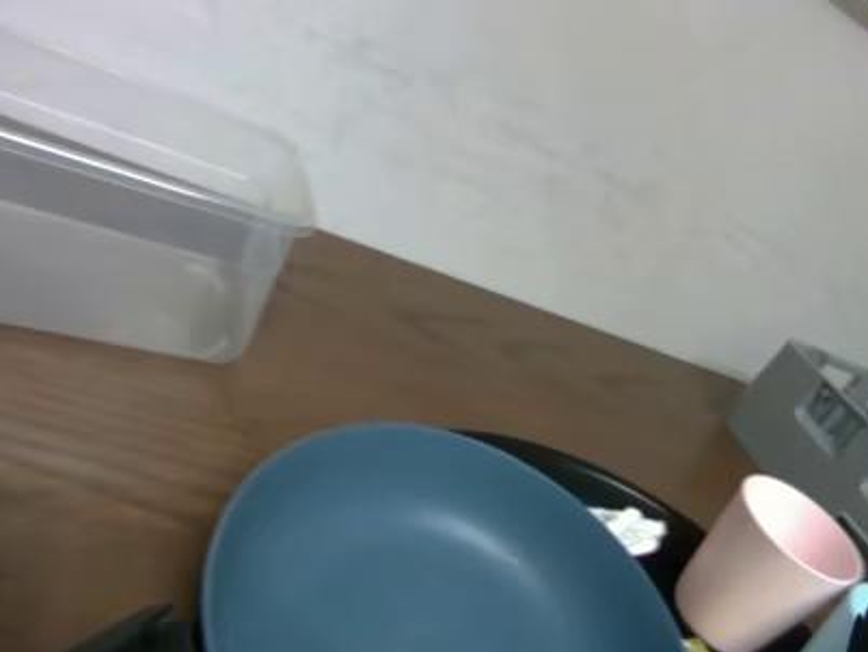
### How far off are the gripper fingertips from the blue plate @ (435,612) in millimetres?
234 millimetres.

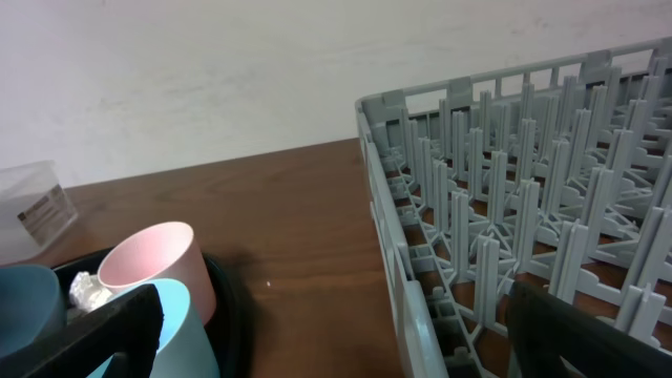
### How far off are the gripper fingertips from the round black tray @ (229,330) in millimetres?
219 millimetres.

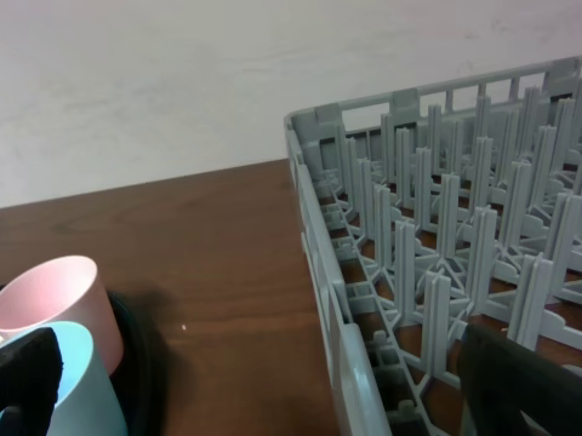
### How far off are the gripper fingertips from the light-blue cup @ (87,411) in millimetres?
161 millimetres.

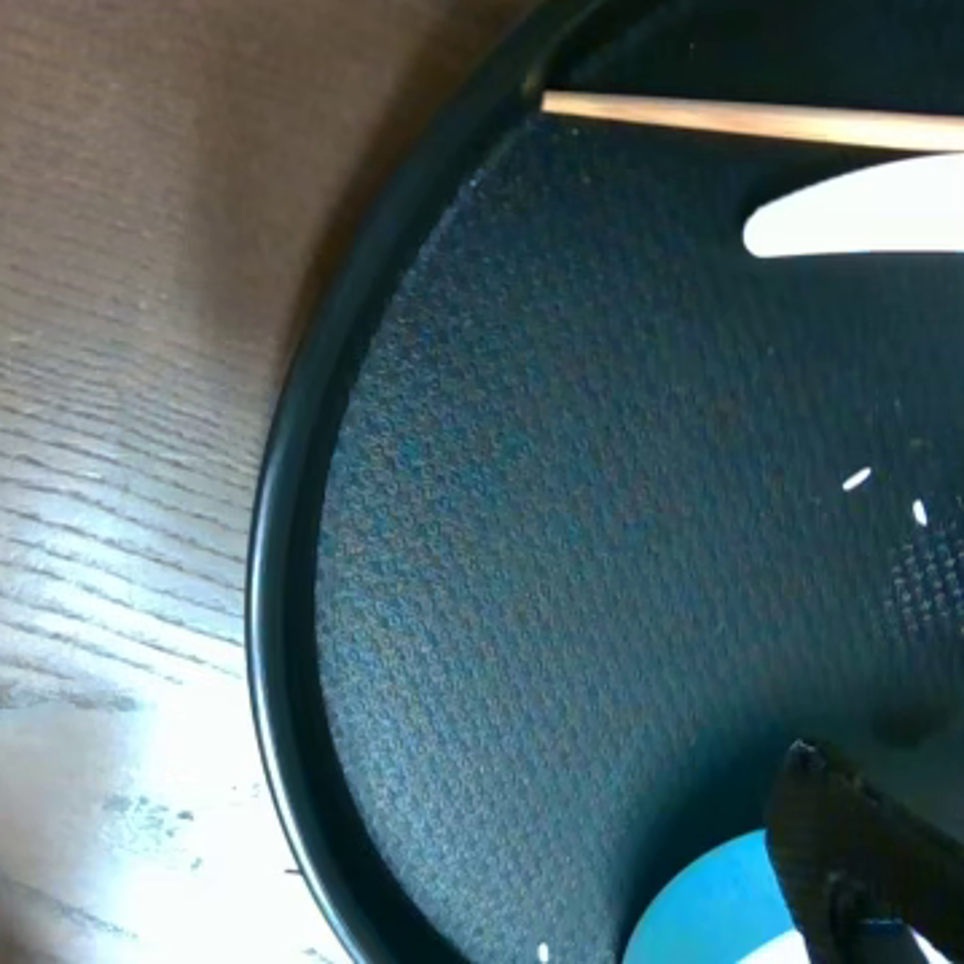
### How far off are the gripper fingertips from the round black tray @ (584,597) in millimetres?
143 millimetres.

